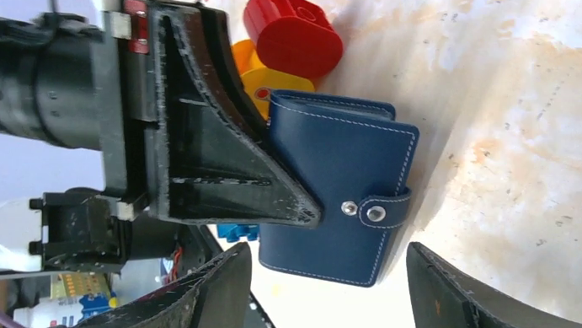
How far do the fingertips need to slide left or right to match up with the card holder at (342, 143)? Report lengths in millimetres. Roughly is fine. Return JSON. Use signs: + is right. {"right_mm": 6}
